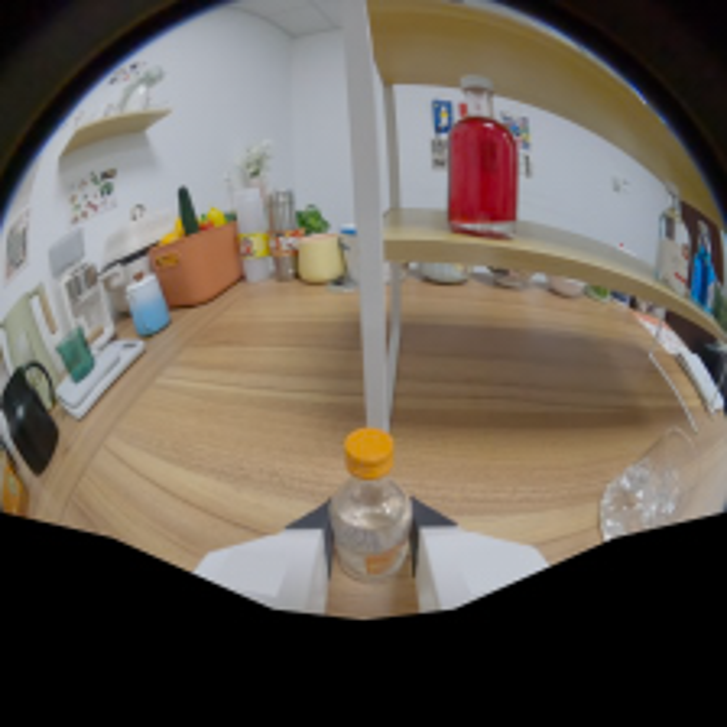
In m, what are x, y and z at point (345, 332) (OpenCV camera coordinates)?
(-0.024, -0.044, 0.376)

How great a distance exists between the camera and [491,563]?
0.202 feet

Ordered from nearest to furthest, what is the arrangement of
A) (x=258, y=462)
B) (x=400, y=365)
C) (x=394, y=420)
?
(x=258, y=462) → (x=394, y=420) → (x=400, y=365)

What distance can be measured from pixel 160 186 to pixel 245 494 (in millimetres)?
1003

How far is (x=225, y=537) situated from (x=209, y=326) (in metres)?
0.370

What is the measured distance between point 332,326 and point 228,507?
0.908ft

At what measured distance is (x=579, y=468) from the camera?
0.572 feet

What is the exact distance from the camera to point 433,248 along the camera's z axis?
11.4 cm

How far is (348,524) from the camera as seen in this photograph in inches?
3.72

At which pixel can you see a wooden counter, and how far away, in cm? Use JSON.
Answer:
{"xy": [488, 407], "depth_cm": 24.7}

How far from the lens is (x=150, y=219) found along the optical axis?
45.4 cm

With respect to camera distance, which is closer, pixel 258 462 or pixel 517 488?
pixel 517 488

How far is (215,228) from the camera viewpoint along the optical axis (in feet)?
1.533

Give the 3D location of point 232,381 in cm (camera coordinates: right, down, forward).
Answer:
(-15.0, 1.8, 29.9)

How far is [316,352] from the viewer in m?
0.340

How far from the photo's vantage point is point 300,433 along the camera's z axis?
235 mm

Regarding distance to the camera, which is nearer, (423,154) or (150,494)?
(150,494)

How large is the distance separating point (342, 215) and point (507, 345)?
5.792 ft
